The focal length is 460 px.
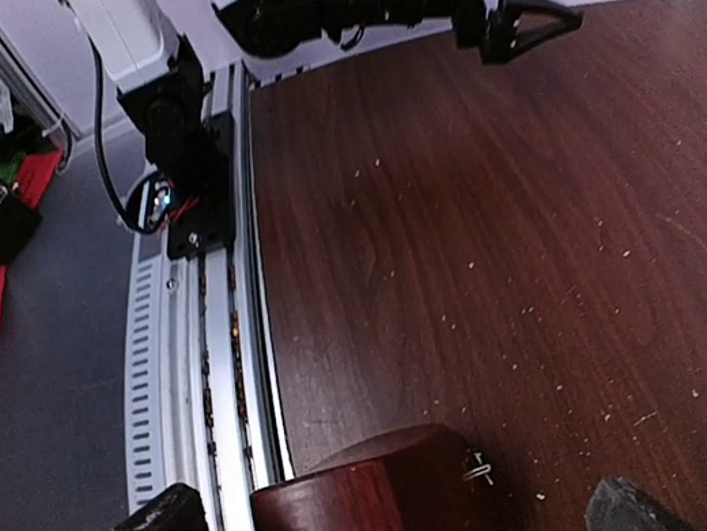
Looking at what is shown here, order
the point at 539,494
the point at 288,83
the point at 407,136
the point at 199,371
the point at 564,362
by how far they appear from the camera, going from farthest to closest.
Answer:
the point at 288,83 > the point at 407,136 > the point at 199,371 > the point at 564,362 > the point at 539,494

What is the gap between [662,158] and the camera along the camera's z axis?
35.1 centimetres

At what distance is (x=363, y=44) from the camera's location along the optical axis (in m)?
0.541

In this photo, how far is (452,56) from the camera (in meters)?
0.487

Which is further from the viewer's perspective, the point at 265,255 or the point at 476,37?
the point at 265,255

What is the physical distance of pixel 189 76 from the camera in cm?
35.1

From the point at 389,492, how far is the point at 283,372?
0.795ft

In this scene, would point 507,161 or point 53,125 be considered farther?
point 53,125

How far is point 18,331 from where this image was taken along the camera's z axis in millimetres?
433

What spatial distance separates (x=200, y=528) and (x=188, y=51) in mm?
381

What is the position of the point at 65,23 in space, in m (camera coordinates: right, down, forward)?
(-0.383, -0.312, 0.469)

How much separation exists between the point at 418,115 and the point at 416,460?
379 millimetres

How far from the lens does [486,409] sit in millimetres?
288

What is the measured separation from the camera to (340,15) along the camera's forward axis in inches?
12.68

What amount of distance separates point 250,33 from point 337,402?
28.0 centimetres

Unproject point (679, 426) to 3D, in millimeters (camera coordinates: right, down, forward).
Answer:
(216, 109, 242)

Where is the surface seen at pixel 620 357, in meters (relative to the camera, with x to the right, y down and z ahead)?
(0.185, 0.064, 0.279)

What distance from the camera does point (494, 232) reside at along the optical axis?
356 millimetres

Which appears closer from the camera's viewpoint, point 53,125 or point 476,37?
point 476,37

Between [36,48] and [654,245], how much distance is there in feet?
2.454

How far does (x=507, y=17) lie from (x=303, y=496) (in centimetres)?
32.2

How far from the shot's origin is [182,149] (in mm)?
389

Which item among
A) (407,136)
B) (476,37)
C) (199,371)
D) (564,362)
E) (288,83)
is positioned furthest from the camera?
(288,83)
